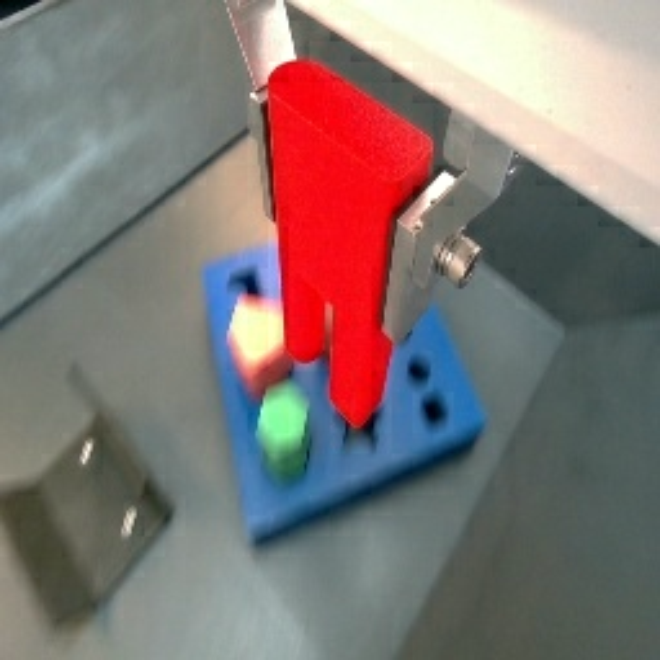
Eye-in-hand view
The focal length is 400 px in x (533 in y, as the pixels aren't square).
**Need depth of the red block at x=331, y=220 from the camera.
A: 90 centimetres
B: 47 centimetres
C: 25 centimetres
D: 13 centimetres**
D: 13 centimetres

**Do you think the board at x=388, y=447 or the spot at pixel x=344, y=333 is closer to the camera?
A: the board at x=388, y=447
B: the spot at pixel x=344, y=333**
B: the spot at pixel x=344, y=333

**What distance is the spot at pixel x=581, y=418 from the camera at?
A: 59 centimetres
B: 37 centimetres**
B: 37 centimetres

